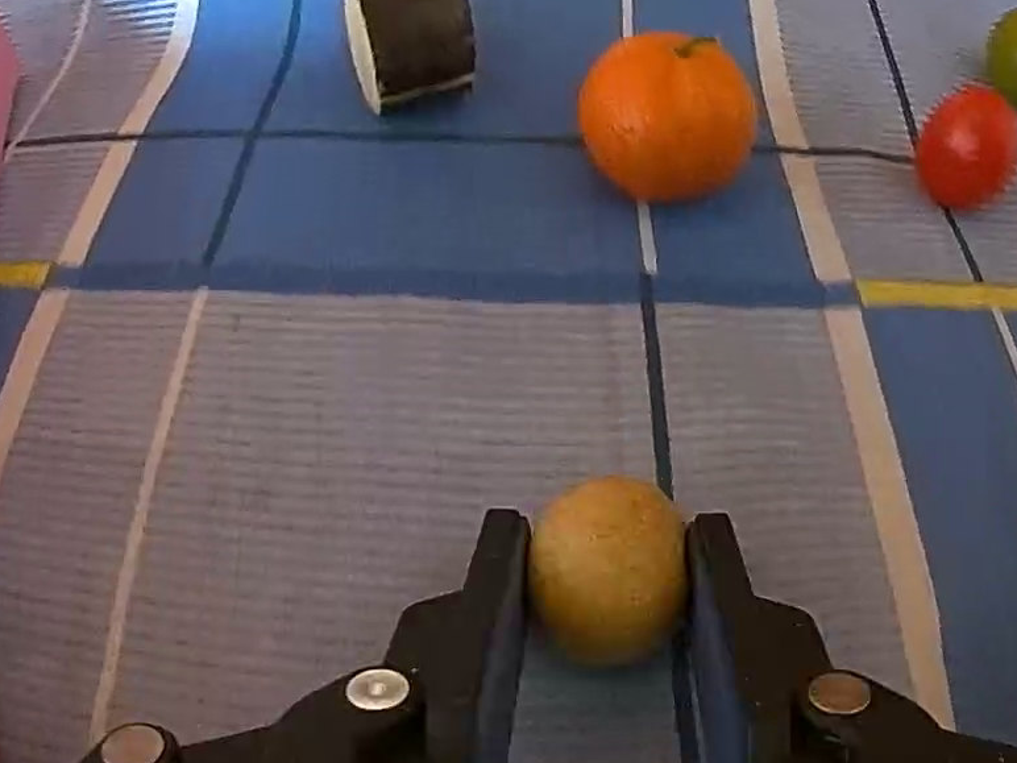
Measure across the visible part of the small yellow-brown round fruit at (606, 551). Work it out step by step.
Real size ~ 2.7 cm
Endpoints: (605, 476), (609, 667)
Apparent size = sqrt((609 - 605)**2 + (667 - 476)**2) = 191 px
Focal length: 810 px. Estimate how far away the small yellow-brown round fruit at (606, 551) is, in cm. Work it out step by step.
Depth = focal length * real size / apparent size = 810 * 2.7 / 191 = 11.5 cm
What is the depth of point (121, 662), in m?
0.10
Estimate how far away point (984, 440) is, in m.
0.14
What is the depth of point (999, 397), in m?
0.15
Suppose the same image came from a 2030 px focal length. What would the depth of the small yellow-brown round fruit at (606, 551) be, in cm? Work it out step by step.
Depth = focal length * real size / apparent size = 2030 * 2.7 / 191 = 28.7 cm
